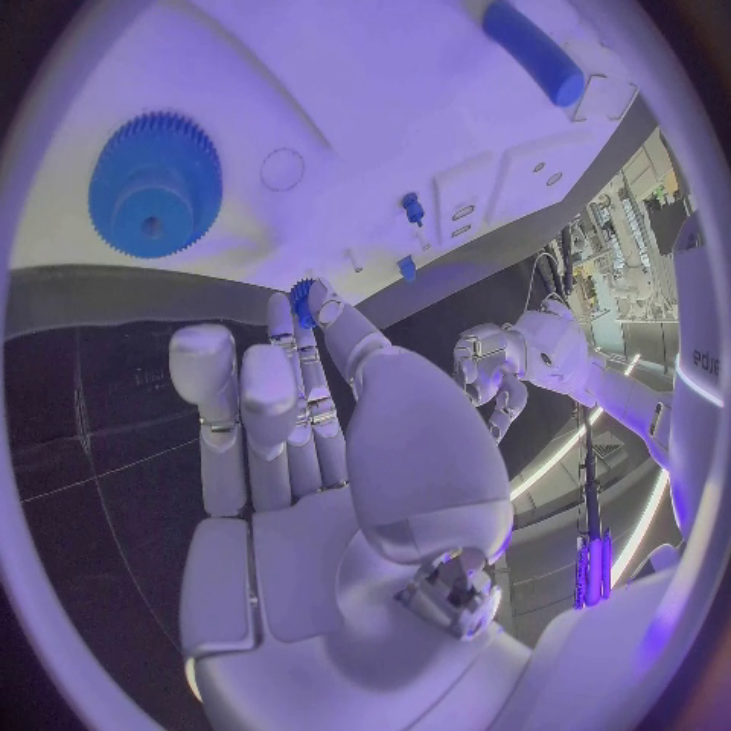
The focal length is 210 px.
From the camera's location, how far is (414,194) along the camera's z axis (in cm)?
13.9

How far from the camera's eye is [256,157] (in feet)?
0.229

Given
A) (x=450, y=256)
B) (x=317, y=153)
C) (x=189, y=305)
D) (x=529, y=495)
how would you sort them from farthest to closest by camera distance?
1. (x=529, y=495)
2. (x=450, y=256)
3. (x=189, y=305)
4. (x=317, y=153)

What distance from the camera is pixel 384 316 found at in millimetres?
546

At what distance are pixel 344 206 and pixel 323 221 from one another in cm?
1.8

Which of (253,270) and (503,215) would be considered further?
(503,215)

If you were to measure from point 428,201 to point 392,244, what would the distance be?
0.199ft

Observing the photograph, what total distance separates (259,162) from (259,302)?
147mm

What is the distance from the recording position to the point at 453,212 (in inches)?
6.46

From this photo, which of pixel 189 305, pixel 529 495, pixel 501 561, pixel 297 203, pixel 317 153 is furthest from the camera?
pixel 529 495

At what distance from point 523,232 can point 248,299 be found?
0.455 metres

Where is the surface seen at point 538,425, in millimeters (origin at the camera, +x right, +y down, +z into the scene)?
(1252, 339, 1087)

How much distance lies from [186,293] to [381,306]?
1.239 feet

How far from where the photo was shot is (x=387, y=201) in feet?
0.457

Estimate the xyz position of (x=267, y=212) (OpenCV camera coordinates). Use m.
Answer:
(-0.056, -0.074, 0.104)

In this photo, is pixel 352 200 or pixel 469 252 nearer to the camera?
pixel 352 200

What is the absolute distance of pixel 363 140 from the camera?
0.251 feet

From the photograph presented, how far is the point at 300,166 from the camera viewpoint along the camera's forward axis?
0.086 meters

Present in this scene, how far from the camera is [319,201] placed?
0.377 feet

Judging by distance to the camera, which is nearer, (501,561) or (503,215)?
(503,215)

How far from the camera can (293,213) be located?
0.115 m

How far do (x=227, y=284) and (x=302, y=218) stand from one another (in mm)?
81

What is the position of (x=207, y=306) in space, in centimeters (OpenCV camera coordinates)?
(-14.4, -4.5, 16.1)
